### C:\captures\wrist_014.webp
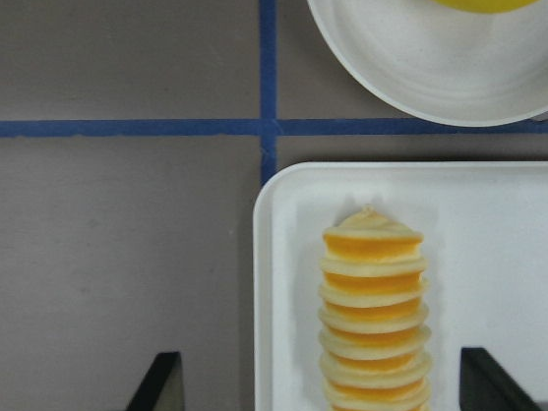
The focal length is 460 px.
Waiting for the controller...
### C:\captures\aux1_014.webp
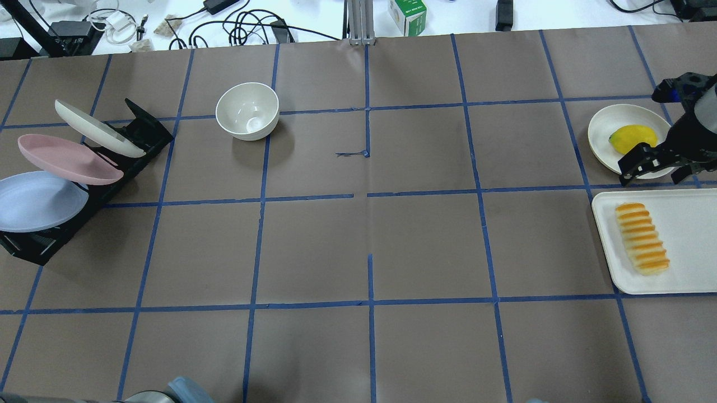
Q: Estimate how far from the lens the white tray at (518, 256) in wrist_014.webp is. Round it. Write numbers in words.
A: Twenty-nine centimetres
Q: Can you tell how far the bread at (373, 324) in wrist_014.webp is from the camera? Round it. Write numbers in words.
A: Twenty-five centimetres
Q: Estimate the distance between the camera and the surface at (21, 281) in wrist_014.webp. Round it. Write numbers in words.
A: Thirty centimetres
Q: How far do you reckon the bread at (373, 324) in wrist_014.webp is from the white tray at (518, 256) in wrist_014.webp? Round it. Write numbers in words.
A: Eleven centimetres
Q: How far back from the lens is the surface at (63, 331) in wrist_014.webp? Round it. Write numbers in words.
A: Thirty-one centimetres
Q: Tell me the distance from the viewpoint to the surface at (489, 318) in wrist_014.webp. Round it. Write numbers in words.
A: Thirty centimetres
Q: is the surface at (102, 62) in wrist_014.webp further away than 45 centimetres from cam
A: No
